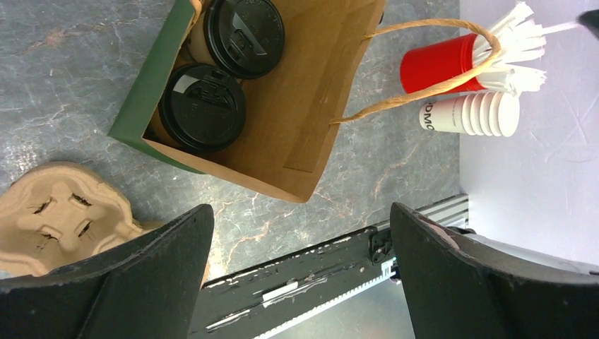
> How far into the scene is the point at (x=39, y=265), counting from the camera (cm)?
28.3 cm.
> The point at (x=331, y=200) and the point at (x=24, y=78): distance (cm)?
45.9 cm.
> Need depth of the point at (x=222, y=127) from the camera. [cm]
30.9 cm.
> So which is further, the point at (x=229, y=234) or the point at (x=131, y=187)?
The point at (x=229, y=234).
> How far is the point at (x=39, y=265) from the point at (x=229, y=234) (cm)?
22.6 cm.
